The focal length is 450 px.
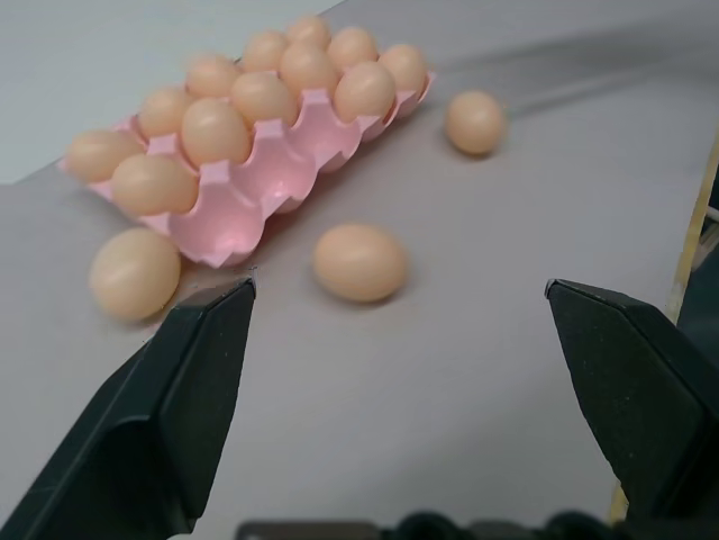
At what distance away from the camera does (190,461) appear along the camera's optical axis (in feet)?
0.216

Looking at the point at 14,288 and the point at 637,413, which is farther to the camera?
the point at 14,288

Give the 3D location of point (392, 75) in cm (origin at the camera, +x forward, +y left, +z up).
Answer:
(30.7, -2.3, 13.8)

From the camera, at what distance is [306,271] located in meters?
0.243

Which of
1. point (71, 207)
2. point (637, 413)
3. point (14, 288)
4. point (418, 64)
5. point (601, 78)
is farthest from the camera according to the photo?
point (601, 78)

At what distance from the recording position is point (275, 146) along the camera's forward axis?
263 mm

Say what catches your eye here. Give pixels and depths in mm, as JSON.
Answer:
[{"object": "loose egg", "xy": [360, 260], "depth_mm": 209}]

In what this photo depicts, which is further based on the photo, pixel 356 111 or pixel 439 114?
pixel 439 114

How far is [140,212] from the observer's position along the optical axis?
0.226 m

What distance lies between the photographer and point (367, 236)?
216mm

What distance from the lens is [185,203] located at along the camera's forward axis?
23.7 centimetres

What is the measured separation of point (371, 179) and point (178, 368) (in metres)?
0.244

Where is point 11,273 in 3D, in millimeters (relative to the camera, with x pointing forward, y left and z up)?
(240, 193, -1)

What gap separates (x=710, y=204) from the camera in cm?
28.4

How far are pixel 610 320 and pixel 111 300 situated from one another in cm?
20.2

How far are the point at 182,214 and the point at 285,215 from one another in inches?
2.41

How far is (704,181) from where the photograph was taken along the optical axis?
297mm

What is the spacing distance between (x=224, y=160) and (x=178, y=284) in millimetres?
77
